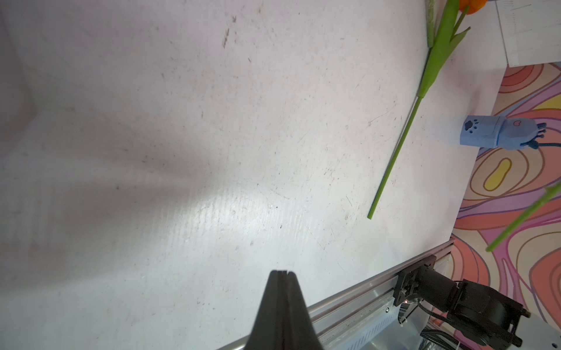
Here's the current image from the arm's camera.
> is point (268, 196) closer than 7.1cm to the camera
no
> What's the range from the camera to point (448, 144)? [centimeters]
37.6cm
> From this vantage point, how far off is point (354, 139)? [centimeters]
20.2cm
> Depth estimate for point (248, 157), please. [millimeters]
137mm
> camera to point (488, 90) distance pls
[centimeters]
45.8cm
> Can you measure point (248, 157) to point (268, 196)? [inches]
1.4in
